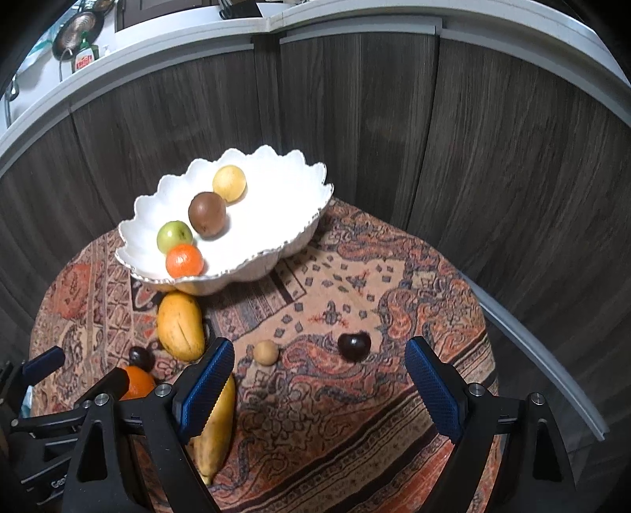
Which side of the banana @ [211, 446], right or left in the camera view, faces away from the small dark fruit @ [353, 346]?
left
If the photo were cut along a vertical line running between the green apple and the small dark fruit @ [353, 346], which piece would hold the small dark fruit @ [353, 346], the left or right one?
right
Rotating the image by a full turn, which half holds the green apple, right or left?
left
Which half of the picture (right or left) would you mask so that the banana disappears?
left
